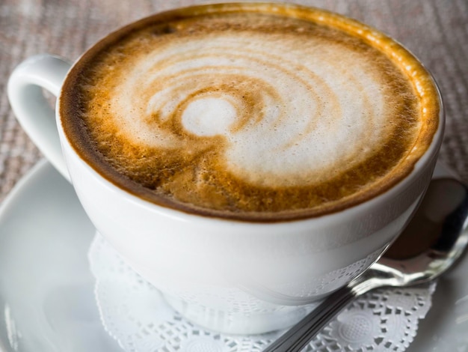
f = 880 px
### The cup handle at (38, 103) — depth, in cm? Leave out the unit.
23.7

